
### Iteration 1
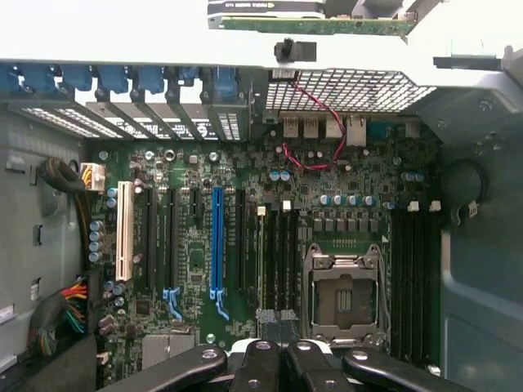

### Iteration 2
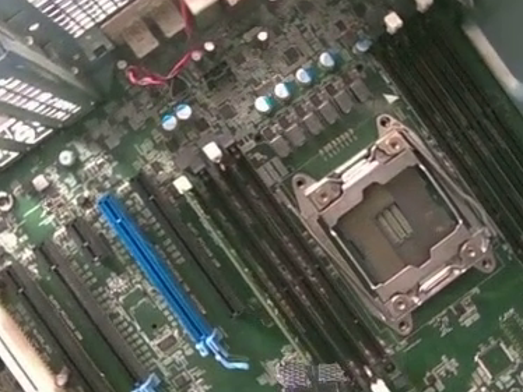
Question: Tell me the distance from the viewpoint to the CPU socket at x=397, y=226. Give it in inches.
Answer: 11.5 inches

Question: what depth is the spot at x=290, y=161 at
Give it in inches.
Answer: 11.6 inches

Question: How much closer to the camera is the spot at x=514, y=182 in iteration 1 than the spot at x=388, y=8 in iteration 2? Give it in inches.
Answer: 2.9 inches

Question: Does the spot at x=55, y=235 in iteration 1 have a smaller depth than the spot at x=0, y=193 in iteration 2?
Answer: yes

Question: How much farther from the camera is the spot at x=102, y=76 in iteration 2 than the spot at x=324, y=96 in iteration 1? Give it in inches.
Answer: 2.5 inches

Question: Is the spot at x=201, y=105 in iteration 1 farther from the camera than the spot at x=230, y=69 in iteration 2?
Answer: no

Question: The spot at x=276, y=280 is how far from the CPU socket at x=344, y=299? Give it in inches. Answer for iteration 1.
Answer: 2.5 inches

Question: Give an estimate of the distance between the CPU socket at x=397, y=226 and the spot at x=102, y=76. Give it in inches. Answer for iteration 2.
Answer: 6.9 inches

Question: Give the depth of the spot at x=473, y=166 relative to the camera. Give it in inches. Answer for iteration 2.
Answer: 11.5 inches

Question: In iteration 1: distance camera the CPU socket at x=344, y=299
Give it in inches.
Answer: 11.6 inches

